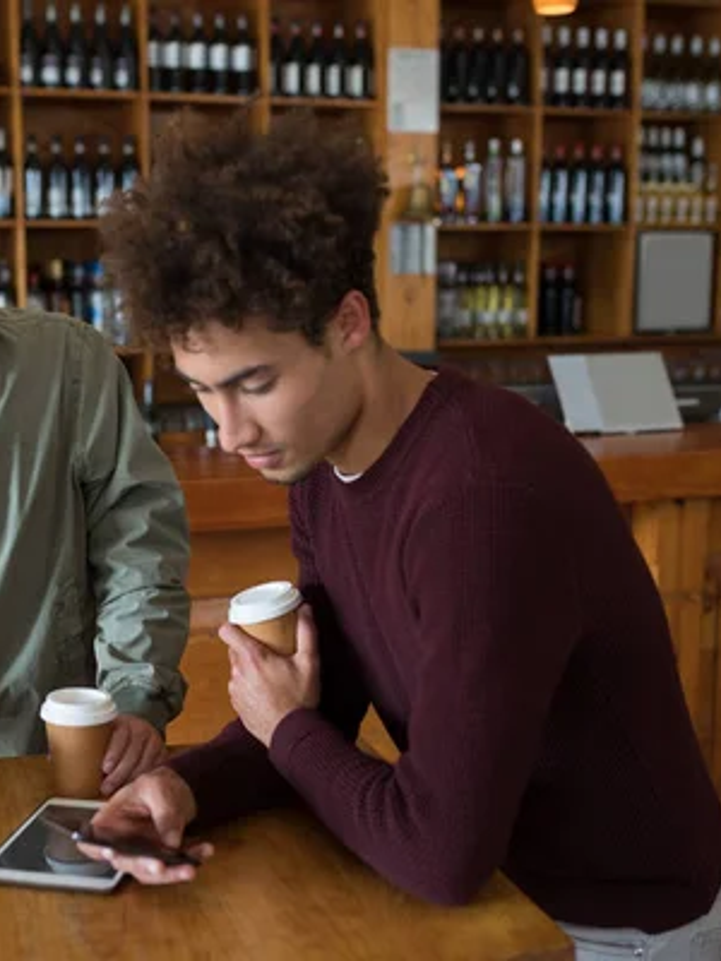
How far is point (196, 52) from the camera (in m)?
5.285
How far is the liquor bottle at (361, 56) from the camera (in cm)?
545.5
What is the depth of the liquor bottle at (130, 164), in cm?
535.9
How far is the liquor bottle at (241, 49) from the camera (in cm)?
534.0
